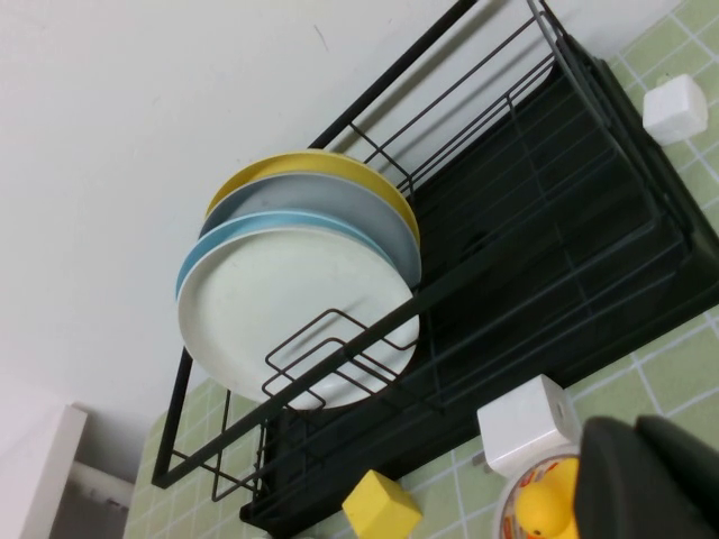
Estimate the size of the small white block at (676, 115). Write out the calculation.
True size ≈ 4.4 cm
Edge pixels: (661, 85), (687, 137)
Apparent size = √((687 − 661)² + (137 − 85)²) = 58 px
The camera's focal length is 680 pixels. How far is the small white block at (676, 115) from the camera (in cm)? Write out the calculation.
Distance = focal length × true size ÷ apparent size = 680 × 4.4 ÷ 58 = 51.6 cm
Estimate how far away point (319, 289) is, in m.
0.52
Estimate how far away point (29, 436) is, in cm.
100.3
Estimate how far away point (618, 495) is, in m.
0.09
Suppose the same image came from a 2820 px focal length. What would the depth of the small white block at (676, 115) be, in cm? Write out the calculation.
Distance = focal length × true size ÷ apparent size = 2820 × 4.4 ÷ 58 = 213.9 cm
